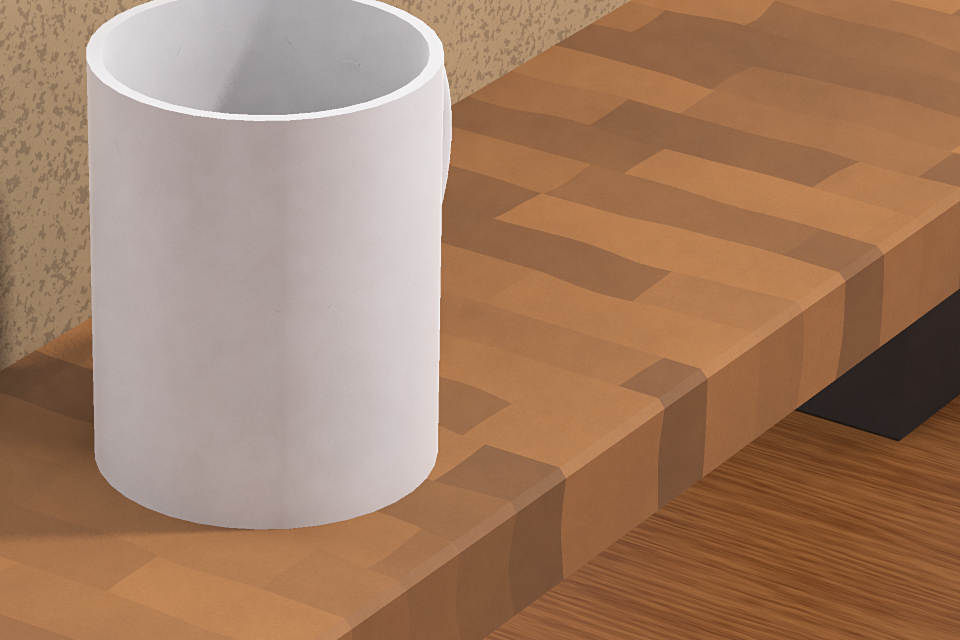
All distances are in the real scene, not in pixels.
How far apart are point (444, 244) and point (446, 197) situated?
2.9 cm

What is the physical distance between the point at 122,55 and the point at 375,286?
0.080 meters

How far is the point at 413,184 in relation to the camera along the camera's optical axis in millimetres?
959

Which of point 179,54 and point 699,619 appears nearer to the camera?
point 179,54

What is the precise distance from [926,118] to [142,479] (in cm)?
29.6

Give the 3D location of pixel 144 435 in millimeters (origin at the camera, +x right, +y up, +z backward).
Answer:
(-73, -25, -975)

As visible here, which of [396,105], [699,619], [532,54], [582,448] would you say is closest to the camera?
[396,105]

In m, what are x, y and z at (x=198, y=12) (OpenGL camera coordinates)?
(-0.063, 0.068, -0.998)

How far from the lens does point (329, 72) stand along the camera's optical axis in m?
1.006

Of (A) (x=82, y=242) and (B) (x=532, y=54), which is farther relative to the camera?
(B) (x=532, y=54)

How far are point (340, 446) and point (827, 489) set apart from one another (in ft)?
6.448

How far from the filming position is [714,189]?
114.4 cm

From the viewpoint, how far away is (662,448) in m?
1.040

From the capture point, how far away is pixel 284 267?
0.948 meters

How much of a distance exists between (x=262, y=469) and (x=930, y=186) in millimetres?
251

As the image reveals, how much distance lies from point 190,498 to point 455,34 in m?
0.244

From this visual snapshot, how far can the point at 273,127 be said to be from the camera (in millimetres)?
934

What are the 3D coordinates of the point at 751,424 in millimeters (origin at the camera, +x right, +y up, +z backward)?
(65, -25, -1076)

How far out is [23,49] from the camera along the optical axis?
1.019 meters

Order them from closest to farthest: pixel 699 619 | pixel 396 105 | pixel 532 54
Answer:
pixel 396 105, pixel 532 54, pixel 699 619

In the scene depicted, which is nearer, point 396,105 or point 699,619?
point 396,105

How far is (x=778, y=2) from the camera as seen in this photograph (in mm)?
1262

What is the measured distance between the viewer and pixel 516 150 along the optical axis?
1.164 m
